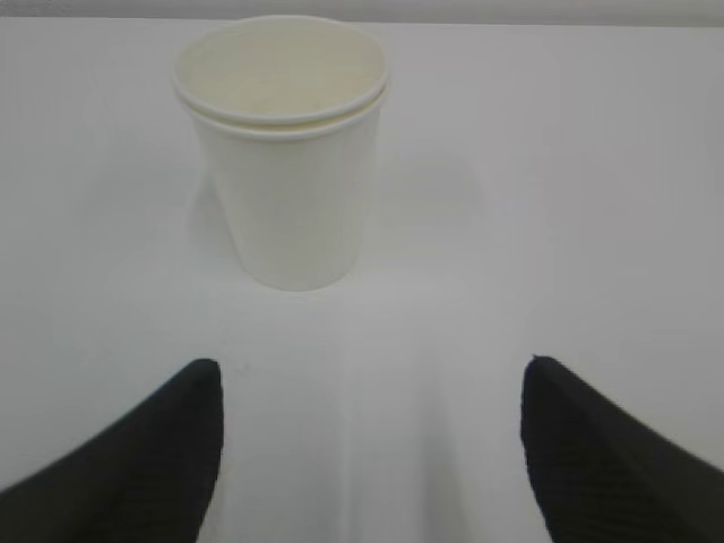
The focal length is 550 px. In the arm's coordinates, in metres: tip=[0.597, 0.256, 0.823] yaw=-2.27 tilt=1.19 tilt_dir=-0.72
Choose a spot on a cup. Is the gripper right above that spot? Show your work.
Cup: at (283, 93)
Where the gripper would land: (359, 515)
Offset right in the image ≈ -0.034 m
Offset up in the image ≈ 0.136 m
Image right, in the arm's axes = (cos(yaw), sin(yaw)) = (cos(-2.27), sin(-2.27)) = (-0.644, -0.765)
Image up, in the arm's axes = (-sin(yaw), cos(yaw)) = (0.765, -0.644)
Move = offset right × image right + offset up × image up = -0.034 × (-0.644, -0.765) + 0.136 × (0.765, -0.644) = (0.126, -0.062) m
New position = tip + move = (0.597, 0.256) + (0.126, -0.062) = (0.723, 0.194) m
Length of the move = √(0.126² + (-0.062)²) = 0.140 m
Lined up (within 0.02 m)? 0.140 ≥ 0.02, so no
